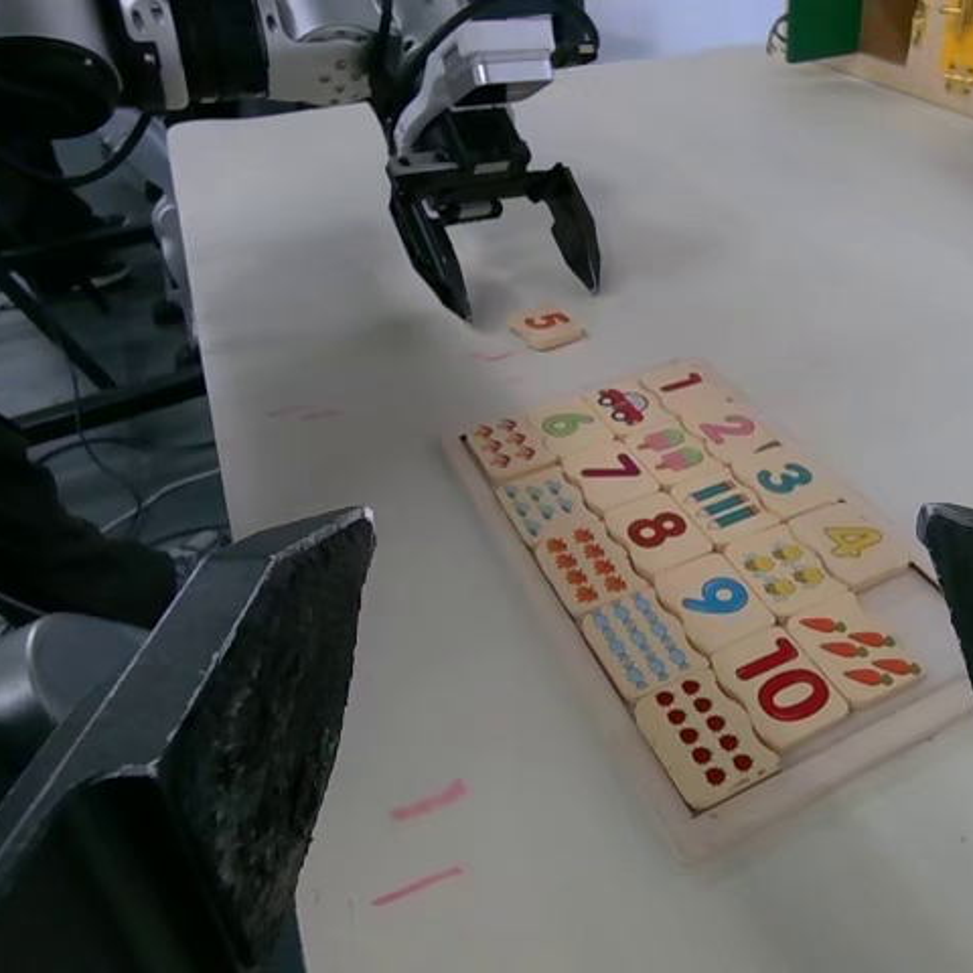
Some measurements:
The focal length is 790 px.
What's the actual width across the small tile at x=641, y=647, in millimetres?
About 28 millimetres.

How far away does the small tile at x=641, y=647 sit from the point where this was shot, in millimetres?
About 244 millimetres.

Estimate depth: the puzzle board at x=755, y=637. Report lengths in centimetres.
About 24.5 centimetres.

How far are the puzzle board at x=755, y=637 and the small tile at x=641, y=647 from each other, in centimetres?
About 3.5 centimetres.

